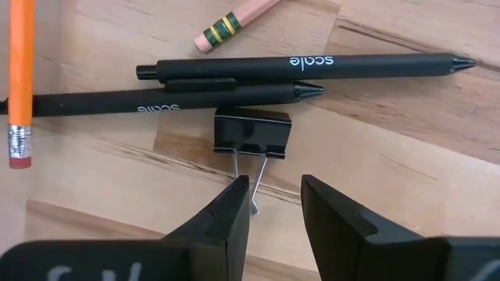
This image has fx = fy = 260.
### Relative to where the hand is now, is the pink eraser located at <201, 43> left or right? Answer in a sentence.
For alignment with the pink eraser located at <201, 43>, the direction of travel is left.

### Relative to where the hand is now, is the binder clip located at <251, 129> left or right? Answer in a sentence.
For alignment with the binder clip located at <251, 129>, the direction of travel is left.

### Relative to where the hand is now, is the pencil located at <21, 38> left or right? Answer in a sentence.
For alignment with the pencil located at <21, 38>, the direction of travel is left.

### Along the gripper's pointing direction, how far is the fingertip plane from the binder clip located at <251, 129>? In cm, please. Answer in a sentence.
Measured along the approach axis, the fingertips are short of the binder clip located at <251, 129> by 1.0 cm.

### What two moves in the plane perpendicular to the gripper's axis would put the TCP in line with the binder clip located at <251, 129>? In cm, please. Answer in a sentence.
To line the gripper up with the binder clip located at <251, 129> in its own frame, it should move 1.2 cm to the left and 2.2 cm up.

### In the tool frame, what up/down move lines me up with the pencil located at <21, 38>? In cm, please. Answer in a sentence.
The up/down move of the end effector in its own frame that lines it up with the pencil located at <21, 38> is 5.9 cm up.

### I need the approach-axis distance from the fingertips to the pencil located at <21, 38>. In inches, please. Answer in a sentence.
The fingertips would come level with the pencil located at <21, 38> after a forward move of 0.3 in.

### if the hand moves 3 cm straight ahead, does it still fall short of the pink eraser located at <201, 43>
no

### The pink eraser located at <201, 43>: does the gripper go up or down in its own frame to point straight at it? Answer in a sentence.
To aim directly at the pink eraser located at <201, 43>, the end effector must shift, in its own frame, up.

